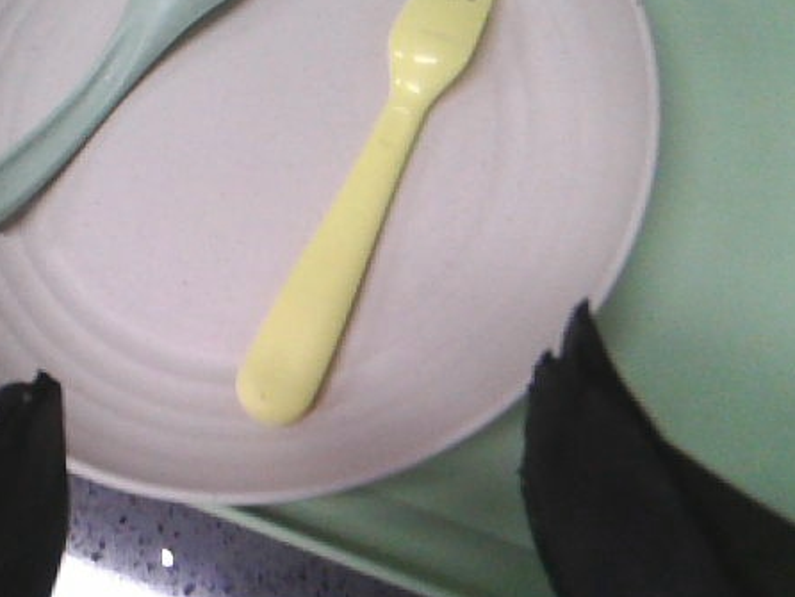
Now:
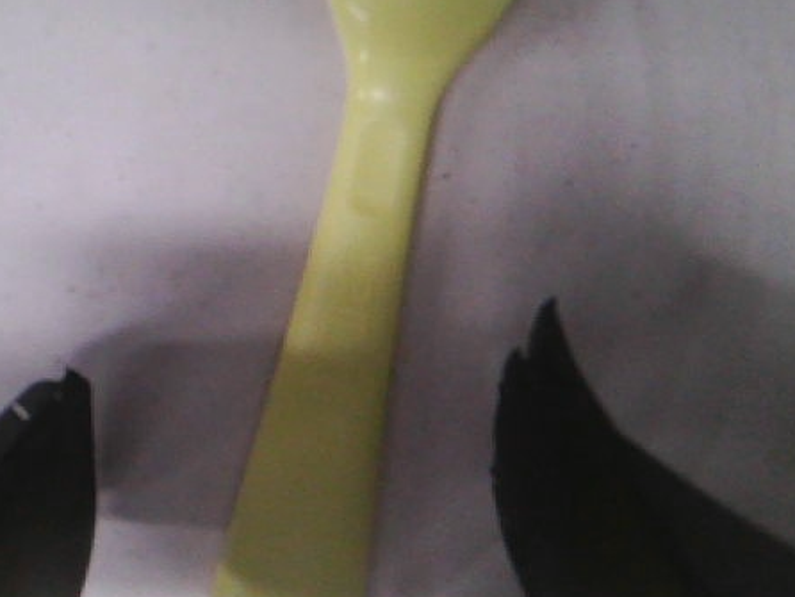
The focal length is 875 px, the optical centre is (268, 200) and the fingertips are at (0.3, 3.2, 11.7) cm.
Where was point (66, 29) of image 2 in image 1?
[272, 56]
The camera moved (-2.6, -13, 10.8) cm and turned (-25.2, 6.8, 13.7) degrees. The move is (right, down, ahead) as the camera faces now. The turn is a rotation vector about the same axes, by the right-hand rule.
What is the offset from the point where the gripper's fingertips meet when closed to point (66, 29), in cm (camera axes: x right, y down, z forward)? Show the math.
In image 1: (272, 56)
Lens distortion: small
Without the rotation = (272, 56) rotated by (25.2, -6.8, -13.7) degrees = (63, -384)
Parallax in y = -384 - 29 = -413 px
Pixels from centre = -384 - 200 = -584 px
Depth = (focal length · move down - pixels from centre · move ahead) / parallax = (875 · (-13) - (-584) · 10.8) / (-413) = (-11375 - (-6307.2)) / (-413) = -5067.8 / (-413) = 12.3 cm
Right of the camera = (x - centre x) · depth / focal length = (66 - 268) · 12.3 / 875 = -2.8 cm
Down from the camera = (y - centre y) · depth / focal length = (29 - 200) · 12.3 / 875 = -2.4 cm
From the fingertips = (right, down, depth) - fingertips = (-2.8, -2.4, 12.3) - (0.3, 3.2, 11.7) = (-3.1, -5.6, 0.6) cm
Would the fingertips close on that exact spot? no
